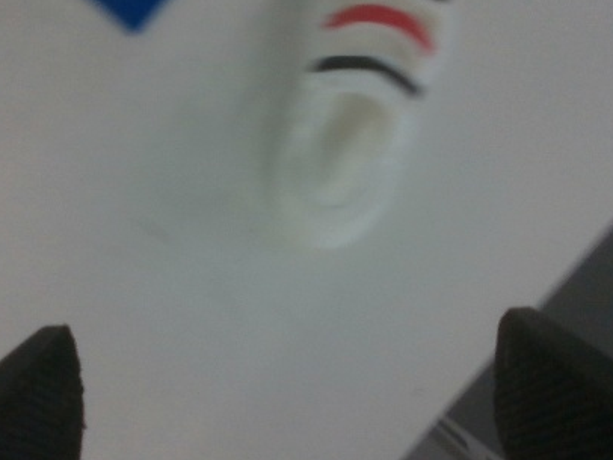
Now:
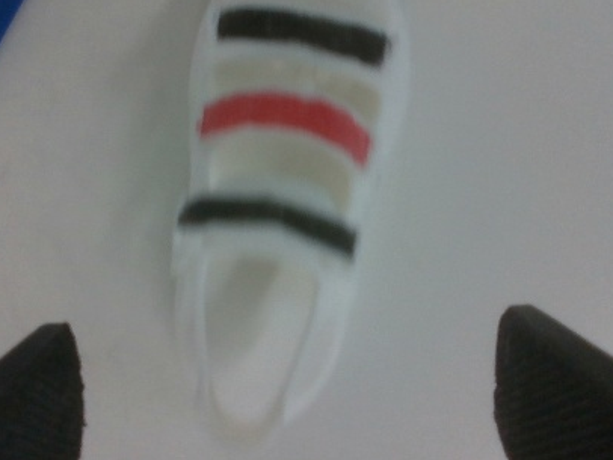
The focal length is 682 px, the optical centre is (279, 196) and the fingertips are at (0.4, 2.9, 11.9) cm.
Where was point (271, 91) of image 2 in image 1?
[379, 5]
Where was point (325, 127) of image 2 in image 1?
[408, 27]
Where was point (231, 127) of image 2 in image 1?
[350, 22]
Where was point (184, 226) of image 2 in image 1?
[316, 73]
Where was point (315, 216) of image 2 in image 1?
[398, 72]
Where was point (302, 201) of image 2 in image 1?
[392, 63]
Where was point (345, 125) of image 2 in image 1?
[420, 29]
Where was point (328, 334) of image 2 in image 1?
[382, 188]
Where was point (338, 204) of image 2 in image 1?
[411, 70]
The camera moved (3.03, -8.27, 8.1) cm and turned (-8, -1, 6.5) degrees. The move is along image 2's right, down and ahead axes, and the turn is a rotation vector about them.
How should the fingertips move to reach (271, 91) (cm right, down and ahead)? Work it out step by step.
Same point in image 1: (379, 5)
Lens distortion: small
Without the rotation = (379, 5) rotated by (8, 1, -6.5) degrees = (368, -115)
Disparity in y = -115 - 91 = -206 px
Pixels from centre = -115 - 196 = -311 px
Depth = (focal length * move down - pixels from centre * move ahead) / disparity = (682 * (-8.27) - (-311) * 8.1) / (-206) = (-5640.14 - (-2519.1)) / (-206) = -3121.04 / (-206) = 15.2 cm
Right of the camera = (x - centre x) * depth / focal length = (271 - 279) * 15.2 / 682 = -0.2 cm
Down from the camera = (y - centre y) * depth / focal length = (91 - 196) * 15.2 / 682 = -2.3 cm
Offset = (right, down, depth) - fingertips = (-0.2, -2.3, 15.2) - (0.4, 2.9, 11.9) = (-0.6, -5.2, 3.3) cm
Between the fingers? no
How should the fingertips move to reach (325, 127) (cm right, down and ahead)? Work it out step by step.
Same point in image 1: (408, 27)
Lens distortion: small
Without the rotation = (408, 27) rotated by (8, 1, -6.5) degrees = (400, -94)
Disparity in y = -94 - 127 = -221 px
Pixels from centre = -94 - 196 = -290 px
Depth = (focal length * move down - pixels from centre * move ahead) / disparity = (682 * (-8.27) - (-290) * 8.1) / (-221) = (-5640.14 - (-2349)) / (-221) = -3291.14 / (-221) = 14.9 cm
Right of the camera = (x - centre x) * depth / focal length = (325 - 279) * 14.9 / 682 = 1.0 cm
Down from the camera = (y - centre y) * depth / focal length = (127 - 196) * 14.9 / 682 = -1.5 cm
Offset = (right, down, depth) - fingertips = (1.0, -1.5, 14.9) - (0.4, 2.9, 11.9) = (0.6, -4.4, 3.0) cm
Between the fingers? no
